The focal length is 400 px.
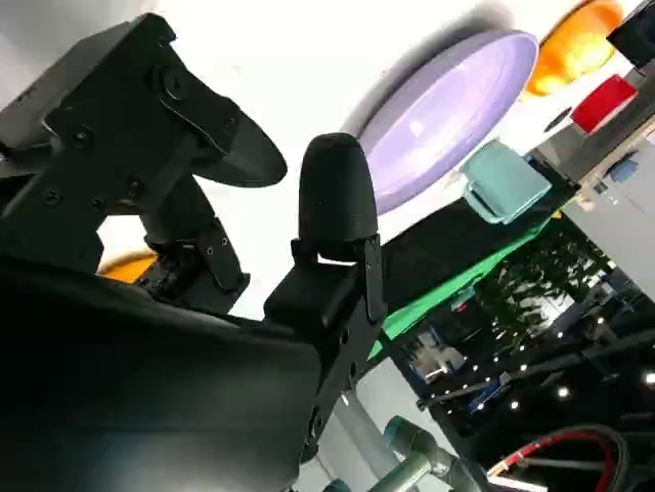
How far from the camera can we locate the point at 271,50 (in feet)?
0.600

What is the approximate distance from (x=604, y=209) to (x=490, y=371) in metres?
2.687

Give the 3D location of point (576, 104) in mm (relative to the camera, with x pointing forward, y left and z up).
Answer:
(686, -429, 252)

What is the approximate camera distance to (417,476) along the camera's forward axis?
131.0 centimetres

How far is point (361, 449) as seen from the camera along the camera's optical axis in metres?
1.666

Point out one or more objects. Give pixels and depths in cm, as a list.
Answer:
- plate (450,103): 35.3 cm

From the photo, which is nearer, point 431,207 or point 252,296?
point 252,296

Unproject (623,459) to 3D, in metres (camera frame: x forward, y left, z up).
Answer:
(3.645, -2.711, -1.927)

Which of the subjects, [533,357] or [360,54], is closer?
[360,54]

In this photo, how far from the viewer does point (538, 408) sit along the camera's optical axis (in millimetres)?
4764

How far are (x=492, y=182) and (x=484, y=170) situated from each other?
0.065 ft

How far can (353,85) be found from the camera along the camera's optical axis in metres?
0.241

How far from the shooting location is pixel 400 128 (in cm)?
33.7

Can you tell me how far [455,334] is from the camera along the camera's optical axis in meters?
4.248

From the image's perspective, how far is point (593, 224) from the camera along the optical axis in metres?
2.541

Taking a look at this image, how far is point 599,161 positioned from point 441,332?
8.935 ft

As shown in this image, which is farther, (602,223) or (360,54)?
(602,223)

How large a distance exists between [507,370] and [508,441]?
983mm
